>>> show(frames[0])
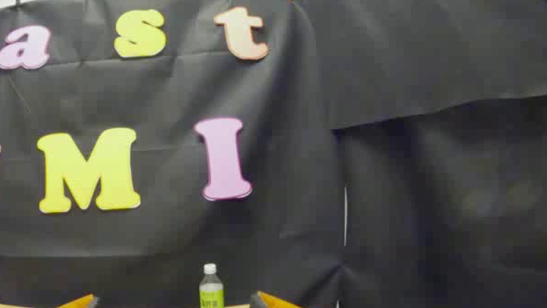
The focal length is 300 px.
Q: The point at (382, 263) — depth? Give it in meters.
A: 0.914 m
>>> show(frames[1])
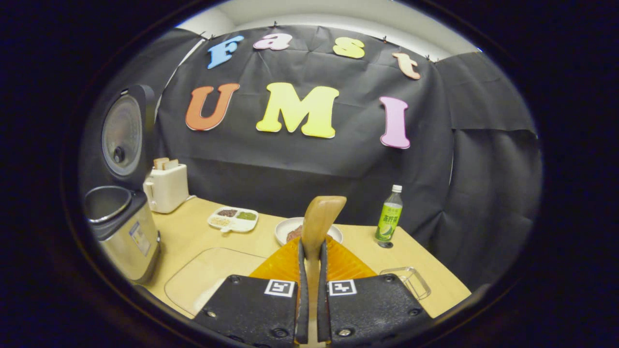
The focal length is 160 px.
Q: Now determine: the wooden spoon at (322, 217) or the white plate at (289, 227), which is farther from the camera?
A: the white plate
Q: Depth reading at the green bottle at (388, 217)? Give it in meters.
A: 0.418 m
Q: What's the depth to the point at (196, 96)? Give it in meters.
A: 0.581 m
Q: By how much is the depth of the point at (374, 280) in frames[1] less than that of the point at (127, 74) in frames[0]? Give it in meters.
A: 0.894 m
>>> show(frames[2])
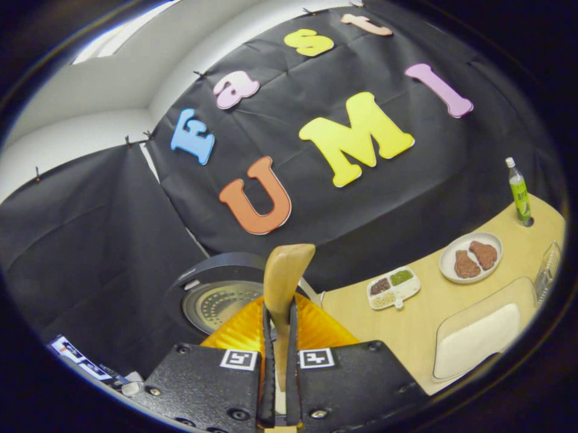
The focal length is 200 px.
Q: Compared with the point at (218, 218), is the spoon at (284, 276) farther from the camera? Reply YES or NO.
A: NO
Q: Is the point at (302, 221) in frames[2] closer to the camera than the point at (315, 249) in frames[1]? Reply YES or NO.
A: NO
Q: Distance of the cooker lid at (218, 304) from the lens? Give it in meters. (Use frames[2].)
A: 0.252 m
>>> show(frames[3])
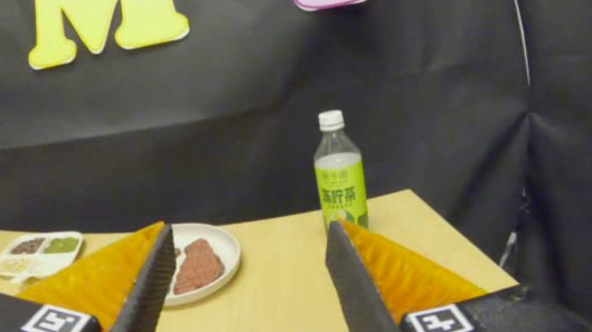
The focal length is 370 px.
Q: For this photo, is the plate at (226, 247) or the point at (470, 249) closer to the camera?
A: the point at (470, 249)
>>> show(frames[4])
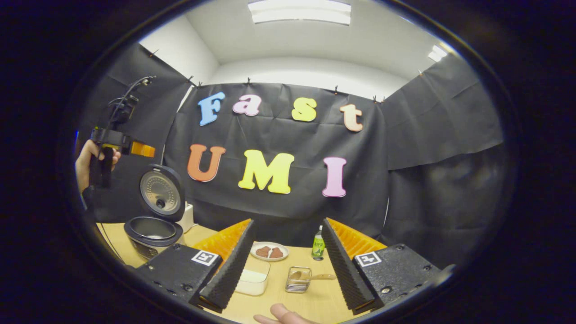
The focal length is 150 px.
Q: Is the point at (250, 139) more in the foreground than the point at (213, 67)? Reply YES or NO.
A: YES
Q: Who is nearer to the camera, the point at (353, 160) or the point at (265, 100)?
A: the point at (353, 160)
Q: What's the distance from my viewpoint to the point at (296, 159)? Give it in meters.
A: 1.033 m
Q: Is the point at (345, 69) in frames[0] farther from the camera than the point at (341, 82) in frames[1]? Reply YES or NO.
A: YES
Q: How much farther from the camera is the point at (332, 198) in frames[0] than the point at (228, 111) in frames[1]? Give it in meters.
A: 0.477 m
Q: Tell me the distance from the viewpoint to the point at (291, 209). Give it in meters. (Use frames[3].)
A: 0.768 m
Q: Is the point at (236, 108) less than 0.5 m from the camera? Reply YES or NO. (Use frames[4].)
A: NO
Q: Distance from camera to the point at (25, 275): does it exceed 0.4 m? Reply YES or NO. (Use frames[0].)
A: YES
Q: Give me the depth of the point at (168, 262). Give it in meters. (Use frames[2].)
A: 0.748 m
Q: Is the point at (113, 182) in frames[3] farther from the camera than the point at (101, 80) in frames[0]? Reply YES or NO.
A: NO
